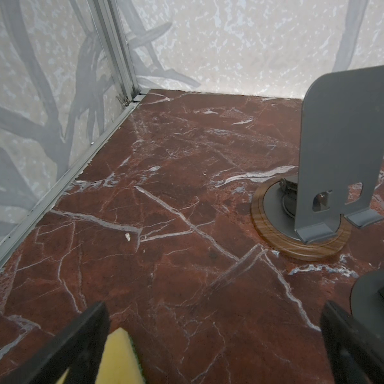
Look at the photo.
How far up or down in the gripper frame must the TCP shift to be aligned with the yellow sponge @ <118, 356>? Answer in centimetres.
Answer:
down 5.2 centimeters
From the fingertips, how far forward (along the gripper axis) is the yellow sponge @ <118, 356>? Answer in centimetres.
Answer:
1.3 centimeters
